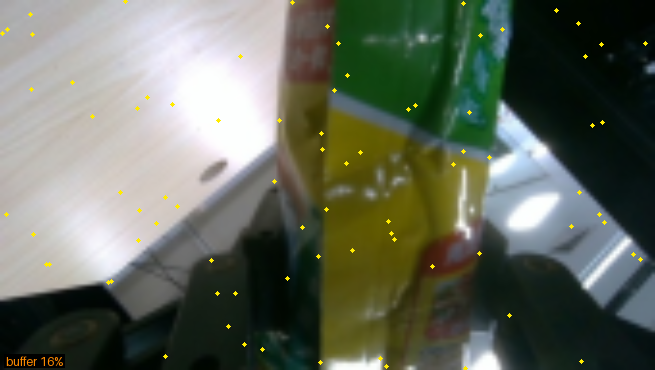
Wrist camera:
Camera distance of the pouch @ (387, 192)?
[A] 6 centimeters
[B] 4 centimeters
[A]
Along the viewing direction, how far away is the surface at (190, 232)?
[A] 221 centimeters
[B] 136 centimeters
[A]
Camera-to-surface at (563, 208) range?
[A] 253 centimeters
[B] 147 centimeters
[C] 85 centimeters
[A]
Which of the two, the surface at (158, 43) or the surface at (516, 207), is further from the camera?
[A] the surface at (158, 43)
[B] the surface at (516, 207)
[B]
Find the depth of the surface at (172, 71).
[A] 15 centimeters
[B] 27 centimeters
[B]
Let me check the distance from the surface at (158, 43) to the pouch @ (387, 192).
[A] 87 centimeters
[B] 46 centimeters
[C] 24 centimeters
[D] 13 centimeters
[C]
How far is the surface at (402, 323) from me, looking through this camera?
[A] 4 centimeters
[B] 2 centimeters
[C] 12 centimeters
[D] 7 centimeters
[D]
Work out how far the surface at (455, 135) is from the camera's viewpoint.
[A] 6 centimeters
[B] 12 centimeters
[A]
